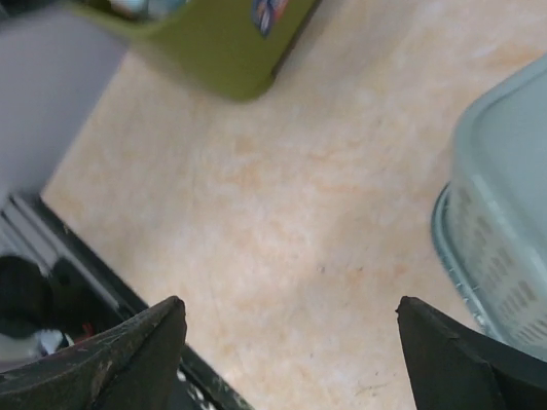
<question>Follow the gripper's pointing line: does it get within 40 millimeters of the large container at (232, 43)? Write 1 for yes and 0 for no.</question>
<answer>0</answer>
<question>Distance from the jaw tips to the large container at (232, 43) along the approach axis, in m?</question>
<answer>0.371</answer>
